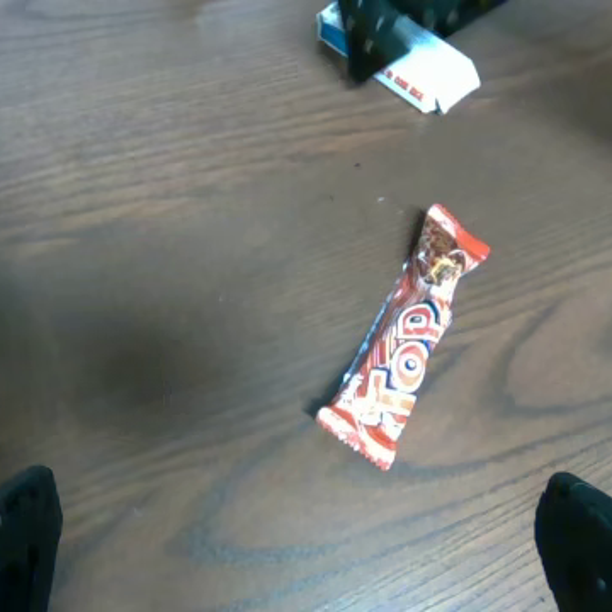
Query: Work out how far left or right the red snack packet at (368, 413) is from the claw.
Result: It's 41 mm right.
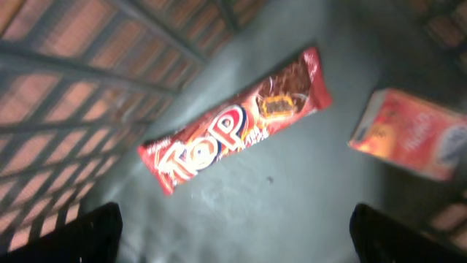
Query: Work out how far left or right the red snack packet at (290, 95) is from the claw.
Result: It's 48 mm right.
